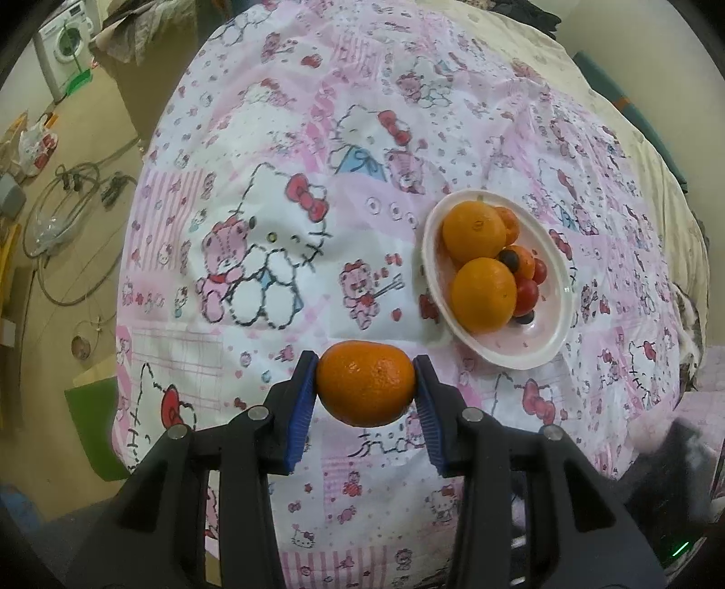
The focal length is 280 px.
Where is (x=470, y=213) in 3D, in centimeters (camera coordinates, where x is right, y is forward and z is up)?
(9.6, 23.3, 7.0)

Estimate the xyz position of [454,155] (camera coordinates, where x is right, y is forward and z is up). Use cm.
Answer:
(10.8, 29.5, 16.3)

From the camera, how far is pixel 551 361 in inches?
9.82

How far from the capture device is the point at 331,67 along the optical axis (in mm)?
291

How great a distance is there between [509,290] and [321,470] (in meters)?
0.20

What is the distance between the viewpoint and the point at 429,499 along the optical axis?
17.9cm

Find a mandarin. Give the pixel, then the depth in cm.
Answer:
(365,389), 9.7 cm

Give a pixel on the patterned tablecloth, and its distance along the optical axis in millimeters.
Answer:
(272, 181), 210 millimeters

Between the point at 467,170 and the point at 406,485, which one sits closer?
the point at 406,485

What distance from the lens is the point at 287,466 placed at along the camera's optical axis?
0.06 metres

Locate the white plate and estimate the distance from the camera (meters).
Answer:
(555, 335), 0.244 meters

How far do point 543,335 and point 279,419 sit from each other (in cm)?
27.9

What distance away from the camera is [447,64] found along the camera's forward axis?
1.235ft

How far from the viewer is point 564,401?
0.765 ft

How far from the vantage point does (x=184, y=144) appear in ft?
0.72

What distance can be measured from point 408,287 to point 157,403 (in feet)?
0.76

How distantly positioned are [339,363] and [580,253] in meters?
0.39

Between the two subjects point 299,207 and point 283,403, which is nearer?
point 283,403

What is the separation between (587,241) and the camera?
329 millimetres
